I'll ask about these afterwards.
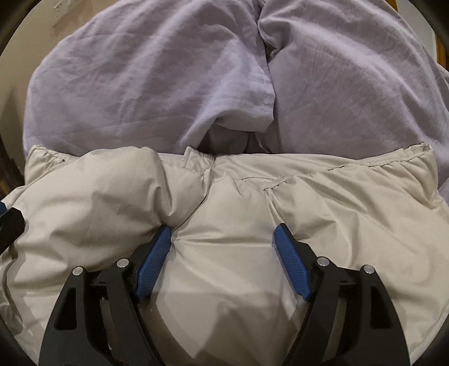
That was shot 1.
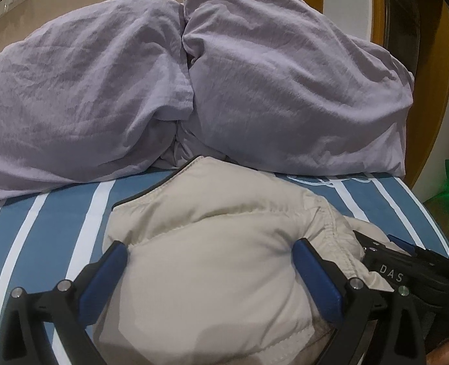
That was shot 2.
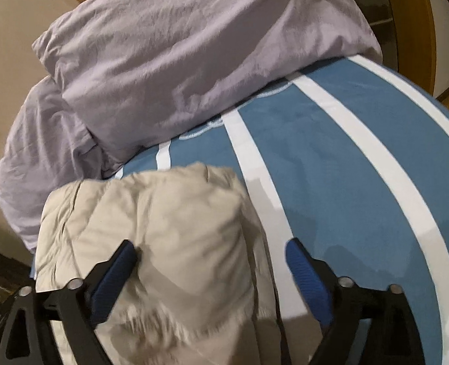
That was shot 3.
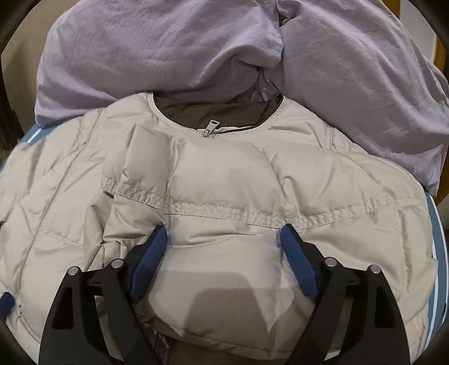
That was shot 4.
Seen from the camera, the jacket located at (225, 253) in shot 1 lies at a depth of 9 cm.
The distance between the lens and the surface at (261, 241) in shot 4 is 10 cm.
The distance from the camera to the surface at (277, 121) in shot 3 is 25 cm.
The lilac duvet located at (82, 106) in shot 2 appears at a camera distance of 21 cm.
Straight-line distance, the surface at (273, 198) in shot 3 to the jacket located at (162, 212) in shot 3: 11 cm.
